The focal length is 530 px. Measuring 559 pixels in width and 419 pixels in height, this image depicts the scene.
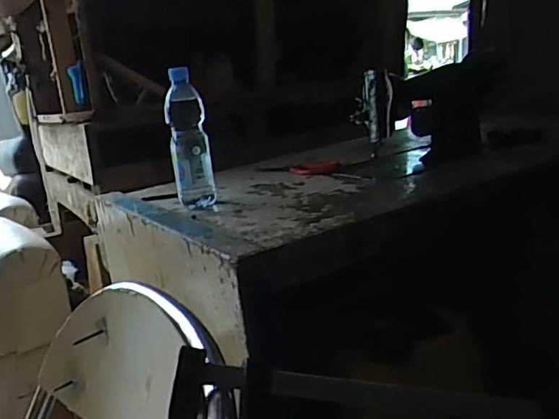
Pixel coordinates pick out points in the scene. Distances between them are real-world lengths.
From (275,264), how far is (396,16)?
4.041ft

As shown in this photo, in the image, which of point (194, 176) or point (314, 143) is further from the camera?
point (314, 143)

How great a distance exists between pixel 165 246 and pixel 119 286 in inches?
10.72

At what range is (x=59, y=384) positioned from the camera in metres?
0.538

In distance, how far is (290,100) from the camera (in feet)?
4.810

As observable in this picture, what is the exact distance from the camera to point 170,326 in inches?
16.81

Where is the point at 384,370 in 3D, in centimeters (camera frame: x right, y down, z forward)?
(17.1, 26.3, 87.0)

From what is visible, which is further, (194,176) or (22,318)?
(22,318)

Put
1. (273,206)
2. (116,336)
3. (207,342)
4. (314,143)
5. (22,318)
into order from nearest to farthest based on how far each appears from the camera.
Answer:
1. (207,342)
2. (116,336)
3. (273,206)
4. (22,318)
5. (314,143)

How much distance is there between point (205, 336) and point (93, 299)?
0.618 ft

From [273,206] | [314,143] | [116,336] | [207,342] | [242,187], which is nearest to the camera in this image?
[207,342]

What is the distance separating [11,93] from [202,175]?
4.894 feet

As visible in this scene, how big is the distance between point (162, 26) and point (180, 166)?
59.2 cm

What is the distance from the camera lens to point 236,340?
2.128 feet

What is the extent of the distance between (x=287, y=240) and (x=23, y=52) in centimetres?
118.5

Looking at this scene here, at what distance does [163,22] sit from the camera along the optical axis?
131.3 centimetres

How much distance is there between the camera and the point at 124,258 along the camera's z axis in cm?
98.8

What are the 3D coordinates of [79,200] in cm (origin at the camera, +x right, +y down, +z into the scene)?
(-54.0, -2.4, 139.0)

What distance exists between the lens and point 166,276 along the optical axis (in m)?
0.813

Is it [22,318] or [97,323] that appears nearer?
[97,323]

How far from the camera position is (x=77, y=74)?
1.196 metres

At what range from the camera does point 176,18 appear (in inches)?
52.69

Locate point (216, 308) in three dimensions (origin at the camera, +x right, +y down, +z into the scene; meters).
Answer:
(-0.082, 0.129, 0.680)
